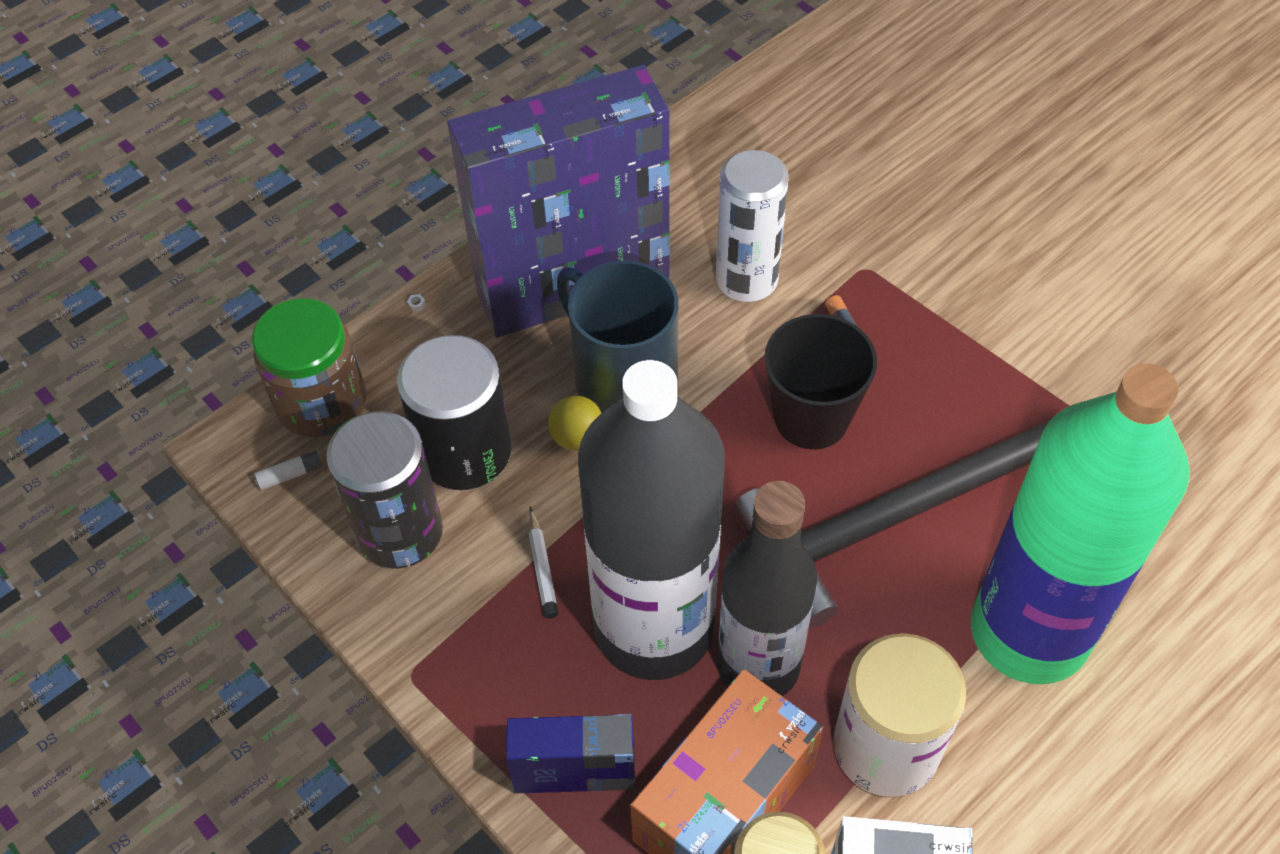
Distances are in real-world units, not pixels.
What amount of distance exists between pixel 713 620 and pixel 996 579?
0.650ft

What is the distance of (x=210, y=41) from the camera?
101.18 inches

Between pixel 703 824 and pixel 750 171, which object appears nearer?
pixel 703 824

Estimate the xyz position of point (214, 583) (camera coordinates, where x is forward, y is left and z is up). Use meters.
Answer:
(1.990, 0.580, -0.213)

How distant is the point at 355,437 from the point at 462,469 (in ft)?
0.361

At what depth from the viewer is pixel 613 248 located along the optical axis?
3.852 feet

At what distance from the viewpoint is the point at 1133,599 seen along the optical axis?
3.523 ft

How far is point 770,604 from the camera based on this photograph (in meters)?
0.912

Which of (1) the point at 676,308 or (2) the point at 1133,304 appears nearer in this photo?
(1) the point at 676,308

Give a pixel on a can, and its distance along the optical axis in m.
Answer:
(456, 410), 1.043 m

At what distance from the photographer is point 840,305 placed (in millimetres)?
1207

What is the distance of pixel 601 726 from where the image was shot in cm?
95.6

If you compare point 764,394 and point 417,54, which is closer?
point 764,394

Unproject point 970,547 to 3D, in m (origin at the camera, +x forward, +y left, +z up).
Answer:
(1.099, -0.249, -0.091)

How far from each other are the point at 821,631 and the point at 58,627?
128.3 centimetres

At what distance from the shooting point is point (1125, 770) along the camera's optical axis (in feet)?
3.293

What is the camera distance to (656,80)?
2.500m

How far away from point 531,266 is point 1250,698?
619 millimetres
